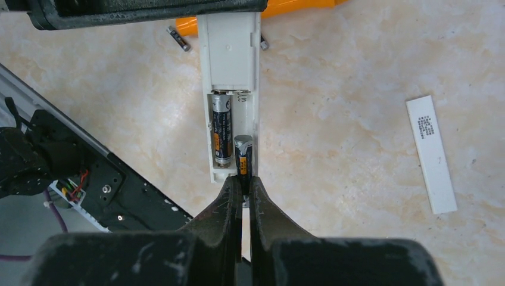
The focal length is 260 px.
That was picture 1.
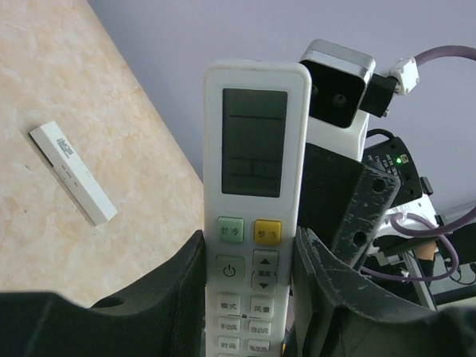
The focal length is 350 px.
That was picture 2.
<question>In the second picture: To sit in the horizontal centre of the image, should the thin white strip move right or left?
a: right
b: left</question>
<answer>a: right</answer>
